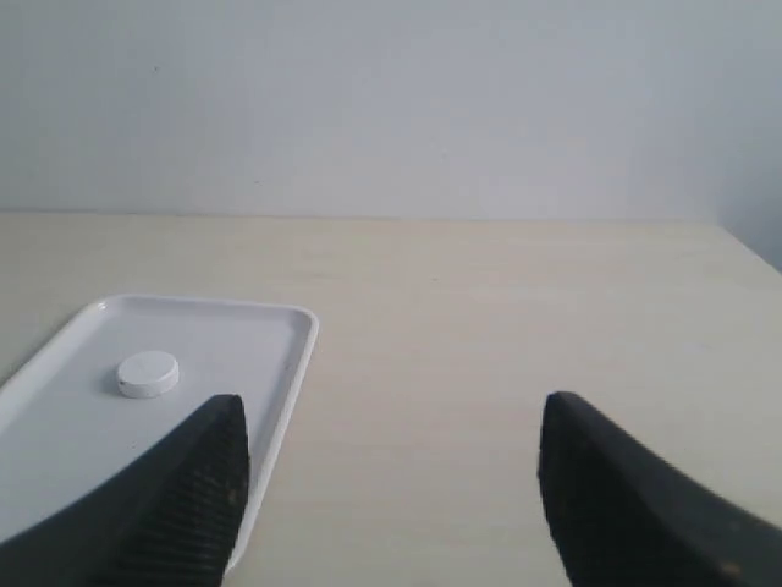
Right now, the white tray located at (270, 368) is 344 millimetres from the gripper tips.
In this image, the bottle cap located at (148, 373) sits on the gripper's left.
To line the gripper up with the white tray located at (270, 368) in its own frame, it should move 87 millimetres to the left and 152 millimetres down.
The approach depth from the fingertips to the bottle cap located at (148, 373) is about 269 millimetres.
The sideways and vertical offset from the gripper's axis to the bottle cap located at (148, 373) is 165 millimetres to the left and 140 millimetres down.
